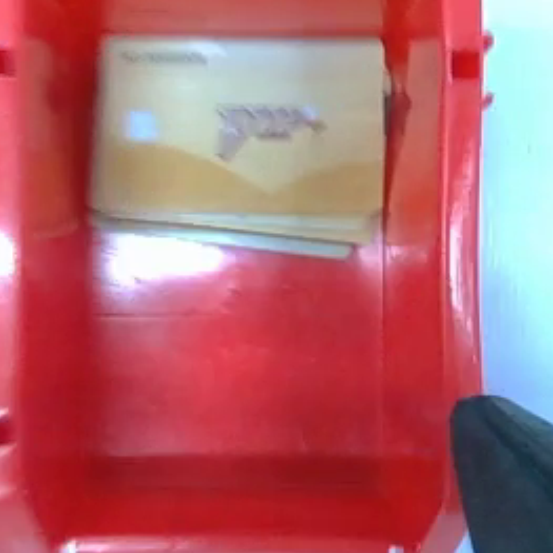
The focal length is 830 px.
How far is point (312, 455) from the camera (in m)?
0.28
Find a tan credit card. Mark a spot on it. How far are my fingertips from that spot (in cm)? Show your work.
Where the fingertips would meet: pixel (216, 410), depth ≈ 14.9 cm
Tan credit card: pixel (209, 125), depth ≈ 25.9 cm
Forward = object depth − fingertip depth = 25.9 − 14.9 = 11.0 cm
Right of the fingertips ≈ -0.4 cm
Down from the fingertips ≈ -7.6 cm
Straight-line distance = √(forward² + right² + down²) = √(11.0² + (-0.4)² + (-7.6)²) = 13.4 cm
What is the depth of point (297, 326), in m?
0.28
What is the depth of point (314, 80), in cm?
25.8
